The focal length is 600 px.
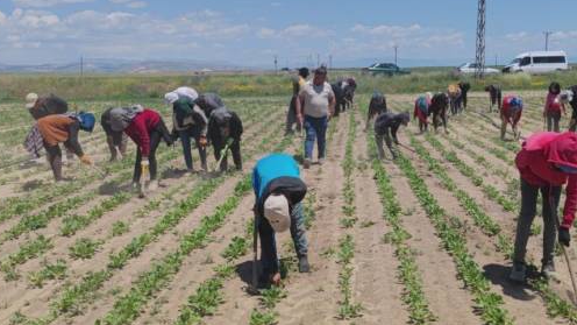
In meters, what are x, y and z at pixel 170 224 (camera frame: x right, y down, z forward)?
(-1.51, 0.79, 7.91)

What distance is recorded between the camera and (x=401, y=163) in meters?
11.6

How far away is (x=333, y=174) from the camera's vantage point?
1105 centimetres

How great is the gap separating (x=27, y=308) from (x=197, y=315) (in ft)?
5.23

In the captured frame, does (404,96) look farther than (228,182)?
Yes

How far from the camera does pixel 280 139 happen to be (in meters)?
16.3

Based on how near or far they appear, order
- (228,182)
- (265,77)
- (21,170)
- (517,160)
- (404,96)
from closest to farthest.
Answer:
1. (517,160)
2. (228,182)
3. (21,170)
4. (404,96)
5. (265,77)

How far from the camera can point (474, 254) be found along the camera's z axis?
6440 millimetres

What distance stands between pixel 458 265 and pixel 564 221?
4.19ft

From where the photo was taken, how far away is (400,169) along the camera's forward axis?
37.0 feet

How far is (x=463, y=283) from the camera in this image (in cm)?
561

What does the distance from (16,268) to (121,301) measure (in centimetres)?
185

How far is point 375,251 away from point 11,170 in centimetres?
883

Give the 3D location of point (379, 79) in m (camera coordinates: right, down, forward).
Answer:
(7.00, -6.33, 45.45)

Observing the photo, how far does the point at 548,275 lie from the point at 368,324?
1884mm

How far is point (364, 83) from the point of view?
43874mm

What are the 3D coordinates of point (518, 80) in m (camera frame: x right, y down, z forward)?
(15.67, -5.55, 39.77)

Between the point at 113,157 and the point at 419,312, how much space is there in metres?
9.51

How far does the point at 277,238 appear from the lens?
741 centimetres

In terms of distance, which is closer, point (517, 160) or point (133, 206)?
point (517, 160)

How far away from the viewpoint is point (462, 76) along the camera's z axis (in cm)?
4602

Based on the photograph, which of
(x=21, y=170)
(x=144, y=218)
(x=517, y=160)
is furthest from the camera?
(x=21, y=170)
